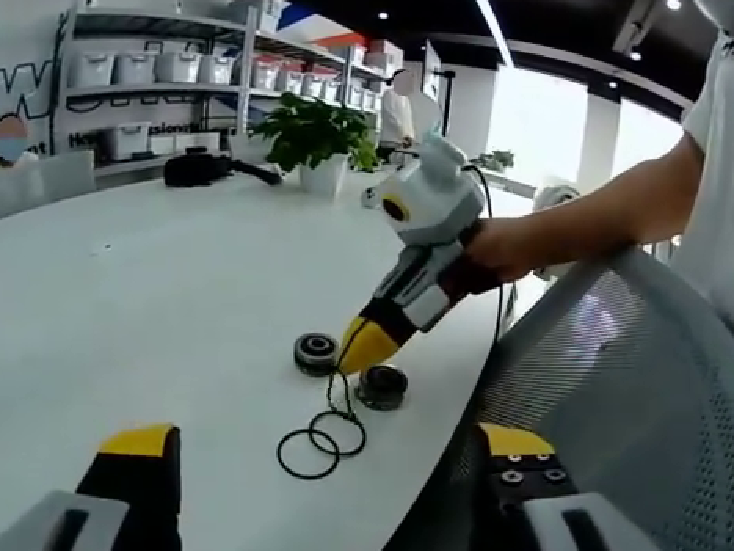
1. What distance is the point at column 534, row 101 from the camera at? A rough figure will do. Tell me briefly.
In this image, the depth of the point at column 534, row 101 is roughly 451 cm.
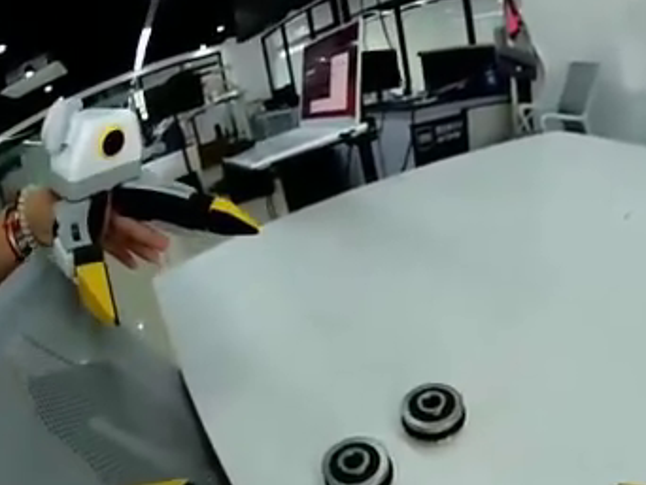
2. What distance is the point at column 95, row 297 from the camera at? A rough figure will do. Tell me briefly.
In this image, the depth of the point at column 95, row 297 is roughly 25 cm.
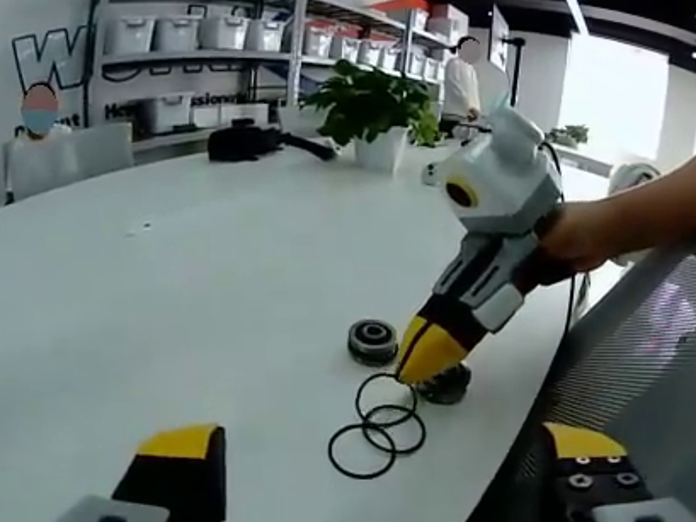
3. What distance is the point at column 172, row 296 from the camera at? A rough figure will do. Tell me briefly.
In this image, the depth of the point at column 172, row 296 is roughly 36 cm.
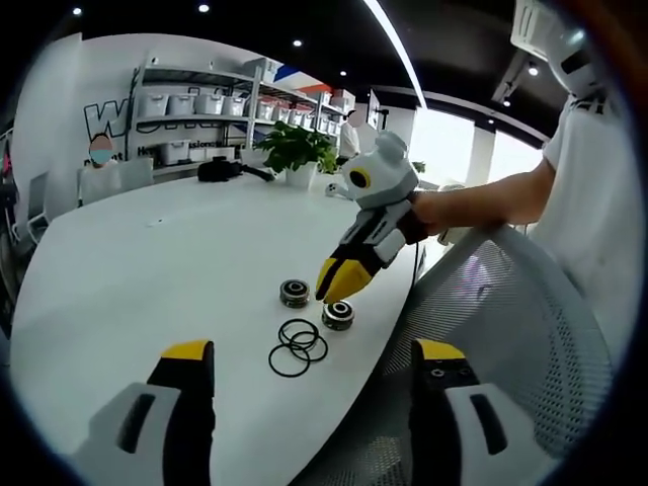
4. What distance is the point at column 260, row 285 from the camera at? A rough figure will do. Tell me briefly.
In this image, the depth of the point at column 260, row 285 is roughly 31 cm.
